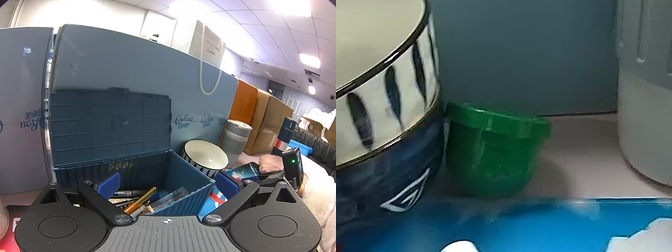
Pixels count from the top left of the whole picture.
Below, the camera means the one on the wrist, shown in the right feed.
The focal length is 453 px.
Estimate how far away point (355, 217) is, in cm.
15.6
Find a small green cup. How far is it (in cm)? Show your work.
Position in the image: (494, 149)
Opposite edges: (446, 145), (535, 163)
Apparent span = √((535 − 446)² + (163 − 145)²) = 91 px
Real span ≈ 3.9 cm
Depth = focal length × real span ÷ apparent span = 453 × 3.9 ÷ 91 = 19.4 cm
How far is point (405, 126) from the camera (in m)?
0.155
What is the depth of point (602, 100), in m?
0.249
